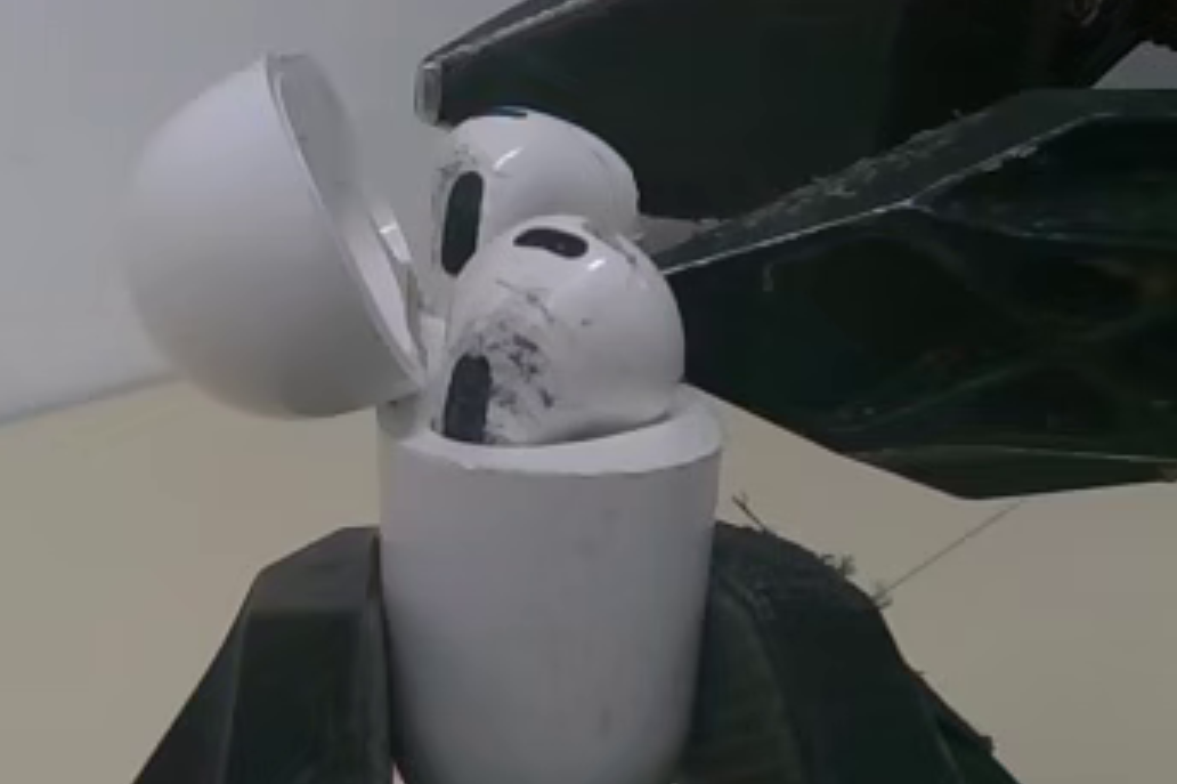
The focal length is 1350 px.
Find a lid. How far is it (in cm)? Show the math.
Position in the image: (268, 268)
Endpoints: (188, 103), (337, 411)
Span in the image = √((337 − 188)² + (411 − 103)²) = 342 px
True span ≈ 2.0 cm
Distance from the camera = focal length × true span / span in the image = 1350 × 2.0 / 342 = 7.9 cm
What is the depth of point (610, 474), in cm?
7.3
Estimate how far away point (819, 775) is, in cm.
6.5
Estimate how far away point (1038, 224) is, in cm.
7.8
